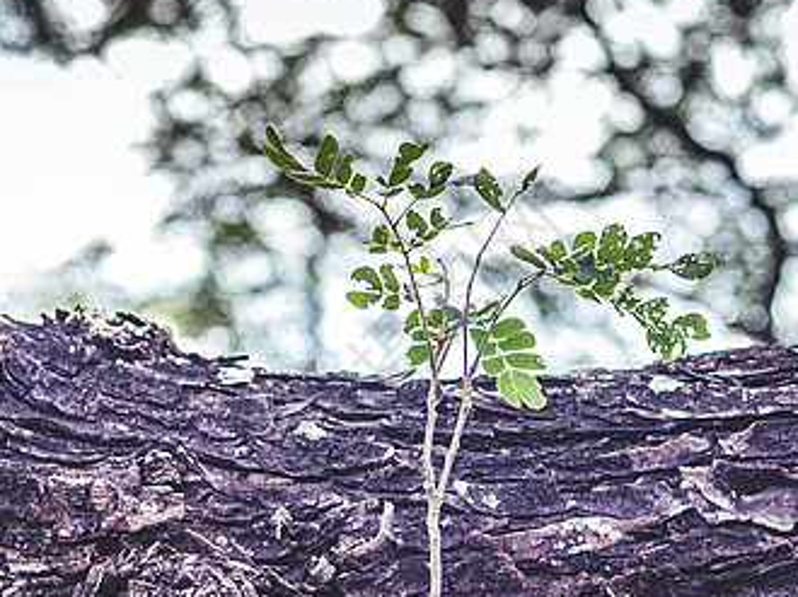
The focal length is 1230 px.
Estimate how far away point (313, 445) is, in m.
0.58
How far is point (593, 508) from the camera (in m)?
0.55
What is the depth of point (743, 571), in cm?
52.6
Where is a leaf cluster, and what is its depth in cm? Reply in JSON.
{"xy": [487, 322], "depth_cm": 54.5}
